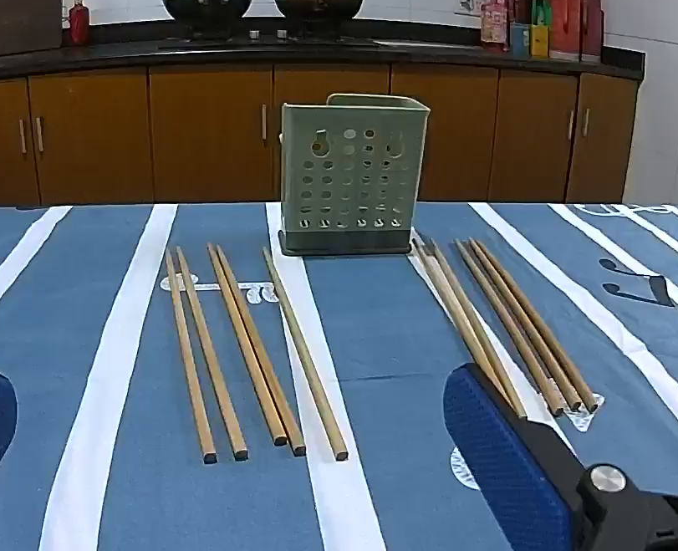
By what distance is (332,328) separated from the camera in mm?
391

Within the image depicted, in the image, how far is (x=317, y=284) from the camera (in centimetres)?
45.2

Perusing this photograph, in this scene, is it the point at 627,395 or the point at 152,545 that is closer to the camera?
the point at 152,545

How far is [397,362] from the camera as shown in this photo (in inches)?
14.11

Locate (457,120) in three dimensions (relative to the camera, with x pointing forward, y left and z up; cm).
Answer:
(171.3, -42.8, 52.1)

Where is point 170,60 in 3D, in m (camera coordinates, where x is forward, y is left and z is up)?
(1.381, 0.487, 0.640)

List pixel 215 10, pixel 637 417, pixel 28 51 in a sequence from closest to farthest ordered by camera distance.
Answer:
pixel 637 417 → pixel 215 10 → pixel 28 51

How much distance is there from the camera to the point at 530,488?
0.08m

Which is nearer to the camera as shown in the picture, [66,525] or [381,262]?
[66,525]

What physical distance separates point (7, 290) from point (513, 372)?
0.42m

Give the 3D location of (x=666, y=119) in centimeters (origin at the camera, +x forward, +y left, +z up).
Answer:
(174.6, -138.8, 57.2)

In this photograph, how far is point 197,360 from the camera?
0.34 meters

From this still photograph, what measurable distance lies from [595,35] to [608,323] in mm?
2091

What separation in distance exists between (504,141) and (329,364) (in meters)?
1.66

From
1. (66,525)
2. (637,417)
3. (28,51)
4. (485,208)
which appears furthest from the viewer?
(28,51)

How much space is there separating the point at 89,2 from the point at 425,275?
1.93m

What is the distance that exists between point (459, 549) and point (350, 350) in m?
0.17

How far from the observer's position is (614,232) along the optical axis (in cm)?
62.7

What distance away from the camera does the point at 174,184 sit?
1.56 meters

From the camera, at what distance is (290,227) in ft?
1.60

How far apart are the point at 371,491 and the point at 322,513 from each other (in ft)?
0.10

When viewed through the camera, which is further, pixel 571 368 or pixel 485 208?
pixel 485 208

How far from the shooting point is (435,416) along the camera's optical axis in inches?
12.20
